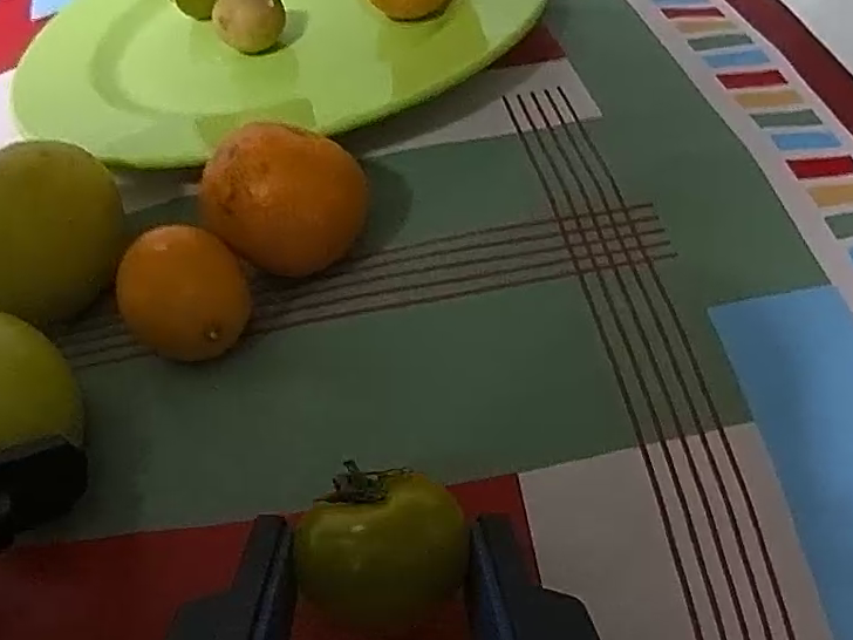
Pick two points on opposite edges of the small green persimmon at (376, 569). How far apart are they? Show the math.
Actual size ≈ 2.6 cm
Opposite edges: (365, 628), (396, 469)
Size in the image = sqrt((396 - 365)^2 + (628 - 469)^2) = 162 px
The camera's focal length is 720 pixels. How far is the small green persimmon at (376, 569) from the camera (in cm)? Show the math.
Distance = focal length * actual size / size in the image = 720 * 2.6 / 162 = 11.6 cm
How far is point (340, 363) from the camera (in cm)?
17.0
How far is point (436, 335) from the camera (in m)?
0.171
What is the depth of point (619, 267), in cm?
17.5
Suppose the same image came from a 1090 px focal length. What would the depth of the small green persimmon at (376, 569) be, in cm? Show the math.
Distance = focal length * actual size / size in the image = 1090 * 2.6 / 162 = 17.5 cm
